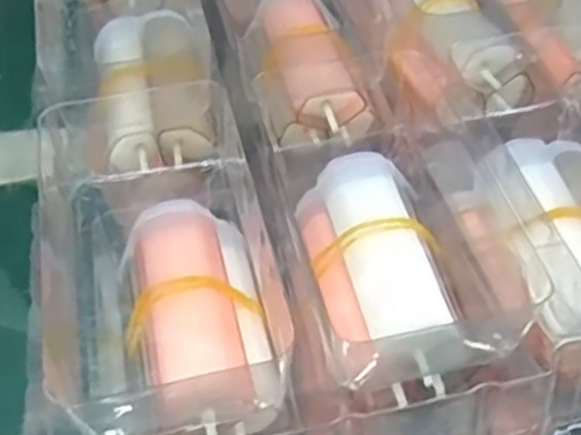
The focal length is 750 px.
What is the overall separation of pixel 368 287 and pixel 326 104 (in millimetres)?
82

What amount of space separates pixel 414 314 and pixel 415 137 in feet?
0.275

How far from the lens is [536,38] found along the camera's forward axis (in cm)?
26.5

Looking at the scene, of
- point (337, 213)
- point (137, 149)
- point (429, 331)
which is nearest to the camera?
point (429, 331)

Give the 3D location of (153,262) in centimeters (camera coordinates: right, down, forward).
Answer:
(-3.6, 1.2, 19.7)

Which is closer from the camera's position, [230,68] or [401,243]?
[401,243]

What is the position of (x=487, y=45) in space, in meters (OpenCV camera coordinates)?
(0.064, -0.056, 0.246)

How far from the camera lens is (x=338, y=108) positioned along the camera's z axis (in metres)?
0.251

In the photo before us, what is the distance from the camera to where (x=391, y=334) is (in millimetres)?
188

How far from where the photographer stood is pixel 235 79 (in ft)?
0.917

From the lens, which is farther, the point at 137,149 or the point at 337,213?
the point at 137,149

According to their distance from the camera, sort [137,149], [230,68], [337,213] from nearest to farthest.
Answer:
[337,213], [137,149], [230,68]

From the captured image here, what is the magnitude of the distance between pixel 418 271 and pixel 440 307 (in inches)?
0.43

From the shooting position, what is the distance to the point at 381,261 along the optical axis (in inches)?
7.65

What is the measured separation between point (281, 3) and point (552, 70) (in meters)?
0.099

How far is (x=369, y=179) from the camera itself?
212 millimetres

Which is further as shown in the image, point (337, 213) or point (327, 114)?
point (327, 114)

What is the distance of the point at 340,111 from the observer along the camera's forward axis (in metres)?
0.250

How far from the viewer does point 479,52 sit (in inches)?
9.70

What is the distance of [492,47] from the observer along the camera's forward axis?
24.5 cm

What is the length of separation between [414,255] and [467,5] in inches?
4.18

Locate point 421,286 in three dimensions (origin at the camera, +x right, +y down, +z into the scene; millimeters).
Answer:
(34, 18, 191)
